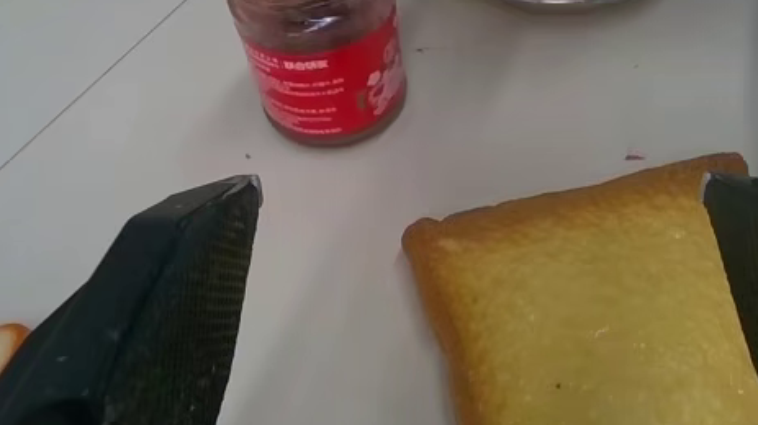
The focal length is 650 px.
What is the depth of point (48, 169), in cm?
25.6
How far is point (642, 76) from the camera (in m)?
0.270
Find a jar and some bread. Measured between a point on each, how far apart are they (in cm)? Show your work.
Jar: pixel (318, 26), depth ~ 20.7 cm
Bread: pixel (613, 404), depth ~ 16.3 cm
Difference in the image plane ~ 13.2 cm
Depth difference = 20.7 - 16.3 = 4.4 cm
Total distance = sqrt(difference in the image plane**2 + depth difference**2) = sqrt(13.2**2 + 4.4**2) = 13.9 cm
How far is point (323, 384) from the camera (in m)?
0.195
